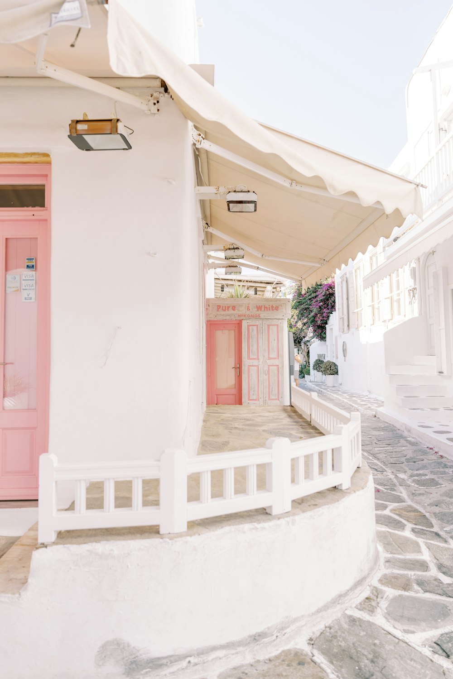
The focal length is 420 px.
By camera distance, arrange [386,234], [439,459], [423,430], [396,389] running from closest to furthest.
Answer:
1. [386,234]
2. [439,459]
3. [423,430]
4. [396,389]

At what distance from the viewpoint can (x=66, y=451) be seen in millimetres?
3529

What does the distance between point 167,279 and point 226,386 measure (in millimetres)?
7980

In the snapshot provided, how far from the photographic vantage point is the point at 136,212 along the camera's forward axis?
143 inches

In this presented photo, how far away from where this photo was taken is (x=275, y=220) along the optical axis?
5918mm

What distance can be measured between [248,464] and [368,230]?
3.72 metres

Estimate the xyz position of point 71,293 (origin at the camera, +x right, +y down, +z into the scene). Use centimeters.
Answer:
(-132, -40, 358)

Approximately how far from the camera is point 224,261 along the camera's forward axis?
1083 centimetres

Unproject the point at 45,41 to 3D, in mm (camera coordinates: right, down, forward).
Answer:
(-1146, -1885, 2646)

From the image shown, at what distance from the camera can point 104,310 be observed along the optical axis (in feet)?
11.8

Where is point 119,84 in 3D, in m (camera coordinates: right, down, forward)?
(-0.91, -2.19, 3.59)

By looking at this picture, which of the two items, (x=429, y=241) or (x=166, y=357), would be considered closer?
(x=166, y=357)

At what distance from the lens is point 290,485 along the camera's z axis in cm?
278

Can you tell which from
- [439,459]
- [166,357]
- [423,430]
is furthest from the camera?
[423,430]

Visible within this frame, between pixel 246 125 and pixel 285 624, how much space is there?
3.25 m

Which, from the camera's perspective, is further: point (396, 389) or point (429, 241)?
point (396, 389)

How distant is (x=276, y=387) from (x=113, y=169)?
8.32m

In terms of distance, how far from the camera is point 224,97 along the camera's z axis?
2.77 m

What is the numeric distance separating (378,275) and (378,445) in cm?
459

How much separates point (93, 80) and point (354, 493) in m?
3.69

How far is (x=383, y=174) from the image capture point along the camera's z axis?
12.3ft

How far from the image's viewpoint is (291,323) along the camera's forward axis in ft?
98.5

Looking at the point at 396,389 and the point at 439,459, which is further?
the point at 396,389
